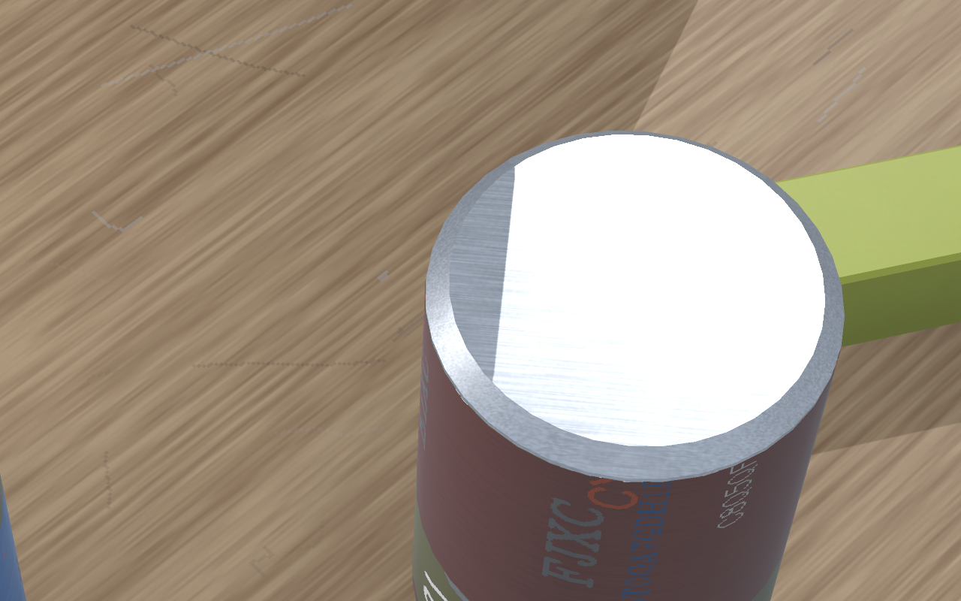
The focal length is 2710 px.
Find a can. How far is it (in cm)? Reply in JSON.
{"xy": [619, 376], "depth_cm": 46.3}
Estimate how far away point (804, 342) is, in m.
0.47
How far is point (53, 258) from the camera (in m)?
0.60
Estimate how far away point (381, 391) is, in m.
0.59
